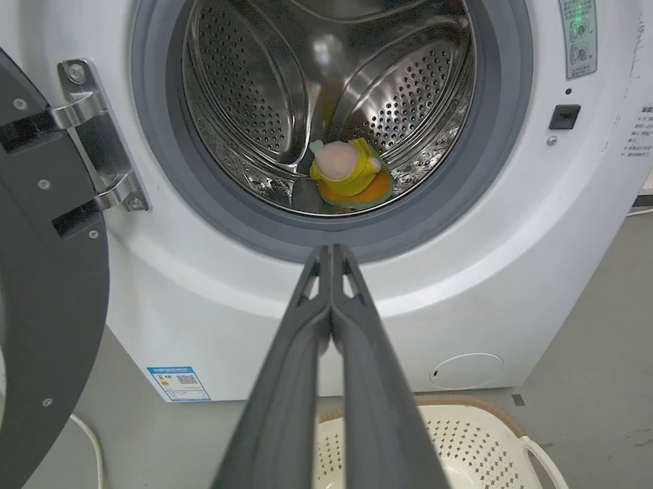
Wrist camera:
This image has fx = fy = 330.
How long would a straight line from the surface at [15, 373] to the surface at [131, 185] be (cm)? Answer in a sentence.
It's about 18.0 centimeters.
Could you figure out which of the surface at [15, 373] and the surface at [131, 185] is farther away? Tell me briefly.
Farther: the surface at [131, 185]
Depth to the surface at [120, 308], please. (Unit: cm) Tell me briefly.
Estimated at 41.5 centimeters.
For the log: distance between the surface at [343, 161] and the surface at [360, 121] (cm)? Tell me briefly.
Around 16.2 centimeters, point to point.
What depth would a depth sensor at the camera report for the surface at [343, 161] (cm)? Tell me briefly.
Approximately 55.0 centimeters.
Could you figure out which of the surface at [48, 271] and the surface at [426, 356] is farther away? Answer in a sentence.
That's the surface at [426, 356].
